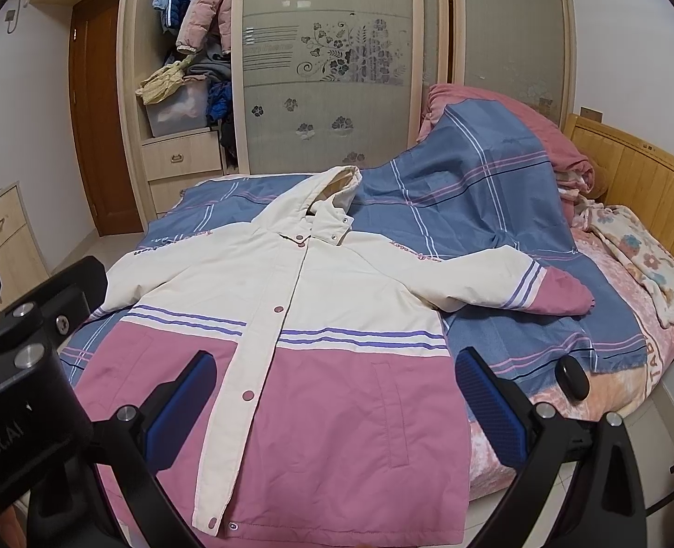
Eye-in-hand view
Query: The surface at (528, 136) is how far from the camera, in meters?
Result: 0.704
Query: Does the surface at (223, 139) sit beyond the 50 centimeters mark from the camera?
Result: Yes.
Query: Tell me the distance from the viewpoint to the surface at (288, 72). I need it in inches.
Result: 39.9
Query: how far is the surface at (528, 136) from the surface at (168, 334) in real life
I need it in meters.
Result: 1.095
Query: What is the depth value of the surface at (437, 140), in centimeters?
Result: 91.0
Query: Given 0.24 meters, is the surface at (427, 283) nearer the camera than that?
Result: No.
